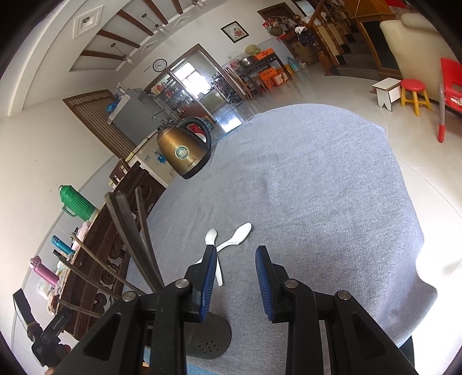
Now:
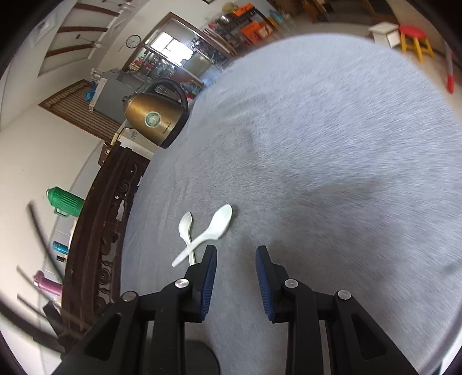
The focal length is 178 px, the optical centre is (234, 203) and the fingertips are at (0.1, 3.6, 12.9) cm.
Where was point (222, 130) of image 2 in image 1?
[243, 175]
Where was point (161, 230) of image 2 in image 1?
[185, 241]
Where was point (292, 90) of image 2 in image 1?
[296, 154]
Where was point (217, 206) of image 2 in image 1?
[238, 225]
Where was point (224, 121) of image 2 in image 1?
[245, 169]
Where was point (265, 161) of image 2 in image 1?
[273, 200]
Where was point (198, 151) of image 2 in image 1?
[222, 187]
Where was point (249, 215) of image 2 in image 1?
[261, 231]
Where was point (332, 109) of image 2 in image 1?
[318, 171]
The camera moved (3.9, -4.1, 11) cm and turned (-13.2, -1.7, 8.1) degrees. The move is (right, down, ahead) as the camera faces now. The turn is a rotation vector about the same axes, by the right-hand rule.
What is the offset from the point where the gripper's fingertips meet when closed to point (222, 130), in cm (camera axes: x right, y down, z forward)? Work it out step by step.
Match in image 1: (243, 175)
Lens distortion: small
With the camera's turn undone = (243, 175) rotated by (13.2, 1.7, -8.1) degrees = (242, 129)
Disparity in x = 242 - 222 = 20 px
Pixels from centre = 242 - 234 = 8 px
Depth = (focal length * move right - pixels from centre * move ahead) / disparity = (178 * 3.9 - 8 * 11) / 20 = (694.2 - 88) / 20 = 606.2 / 20 = 30.3 cm
Right of the camera ≈ -2.2 cm
Down from the camera ≈ -13.2 cm
From the fingertips = (right, down, depth) - fingertips = (-2.2, -13.2, 30.3) - (0.1, 3.6, 12.9) = (-2.3, -16.8, 17.4) cm
Between the fingers? no
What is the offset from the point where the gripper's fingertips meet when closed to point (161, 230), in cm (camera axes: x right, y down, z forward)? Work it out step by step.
Match in image 1: (185, 241)
Lens distortion: small
With the camera's turn undone = (185, 241) rotated by (13.2, 1.7, -8.1) degrees = (195, 205)
Disparity in x = 195 - 161 = 34 px
Pixels from centre = 195 - 234 = -39 px
Depth = (focal length * move right - pixels from centre * move ahead) / disparity = (178 * 3.9 - (-39) * 11) / 34 = (694.2 - (-429)) / 34 = 1123.2 / 34 = 33.0 cm
Right of the camera ≈ -14.4 cm
Down from the camera ≈ 5.3 cm
From the fingertips = (right, down, depth) - fingertips = (-14.4, 5.3, 33.0) - (0.1, 3.6, 12.9) = (-14.5, 1.7, 20.1) cm
Between the fingers? no
